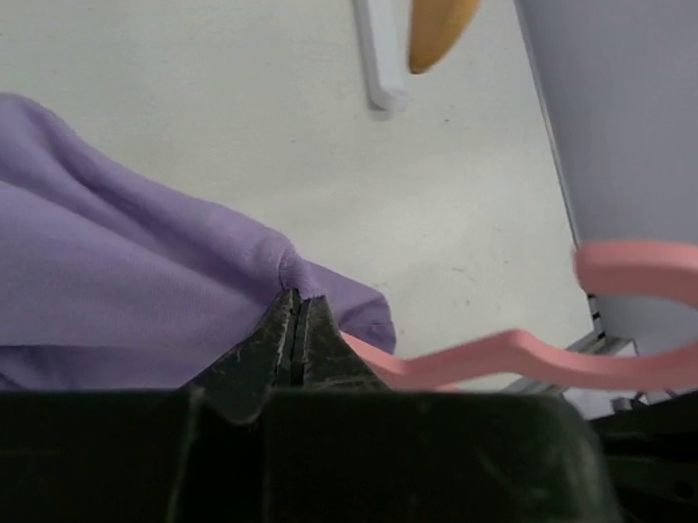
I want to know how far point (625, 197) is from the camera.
70.9 centimetres
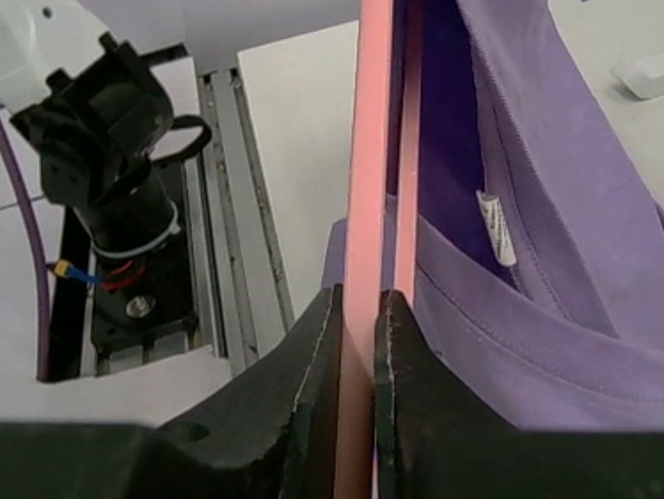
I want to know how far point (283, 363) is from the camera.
10.2 centimetres
